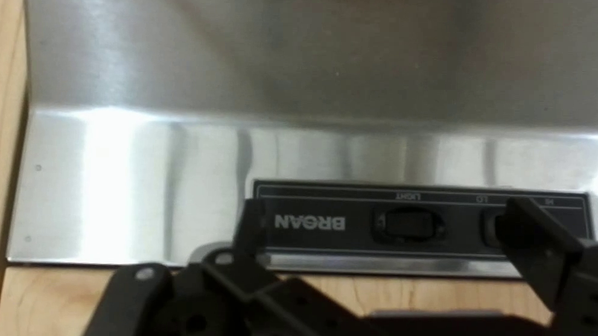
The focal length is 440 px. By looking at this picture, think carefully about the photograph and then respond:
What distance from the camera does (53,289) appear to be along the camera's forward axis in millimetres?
178

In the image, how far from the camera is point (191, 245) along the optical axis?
18.1cm

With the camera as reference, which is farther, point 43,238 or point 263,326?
point 43,238

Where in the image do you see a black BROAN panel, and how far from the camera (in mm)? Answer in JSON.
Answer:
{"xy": [311, 244], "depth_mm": 182}

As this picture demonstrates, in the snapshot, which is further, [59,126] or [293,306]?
[59,126]

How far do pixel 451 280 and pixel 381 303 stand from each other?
0.102 ft

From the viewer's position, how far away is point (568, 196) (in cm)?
19.0

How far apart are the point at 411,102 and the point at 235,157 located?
77mm

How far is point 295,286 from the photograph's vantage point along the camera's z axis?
9.5 centimetres

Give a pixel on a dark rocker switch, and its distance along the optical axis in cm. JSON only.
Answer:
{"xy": [410, 224], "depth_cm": 18.3}

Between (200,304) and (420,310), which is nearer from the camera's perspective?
(200,304)

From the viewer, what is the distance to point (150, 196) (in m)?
0.184

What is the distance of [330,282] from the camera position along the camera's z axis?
182 mm

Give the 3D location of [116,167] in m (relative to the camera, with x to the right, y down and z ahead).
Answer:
(-0.076, 0.000, 0.186)

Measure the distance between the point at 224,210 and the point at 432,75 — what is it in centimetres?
9.9

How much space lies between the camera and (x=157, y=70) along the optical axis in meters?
0.171

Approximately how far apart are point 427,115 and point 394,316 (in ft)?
0.367

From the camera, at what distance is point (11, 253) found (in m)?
0.178

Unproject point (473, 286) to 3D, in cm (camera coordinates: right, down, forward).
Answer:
(7.3, 5.0, 18.3)
